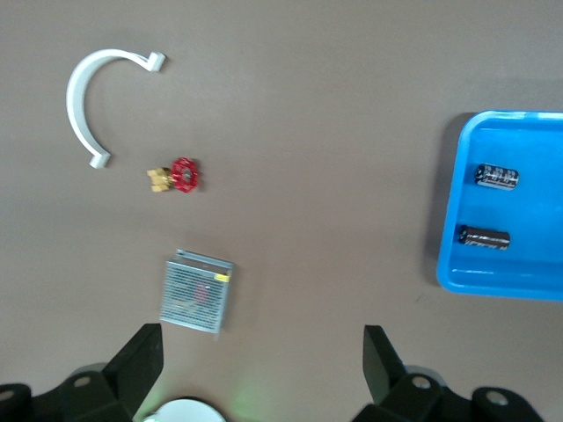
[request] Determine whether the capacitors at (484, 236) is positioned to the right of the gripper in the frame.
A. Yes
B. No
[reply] A
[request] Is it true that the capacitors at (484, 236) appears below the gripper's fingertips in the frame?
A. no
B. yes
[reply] A
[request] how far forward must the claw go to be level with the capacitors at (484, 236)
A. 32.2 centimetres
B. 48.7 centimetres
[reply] A
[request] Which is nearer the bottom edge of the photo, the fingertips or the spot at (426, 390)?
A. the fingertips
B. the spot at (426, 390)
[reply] B
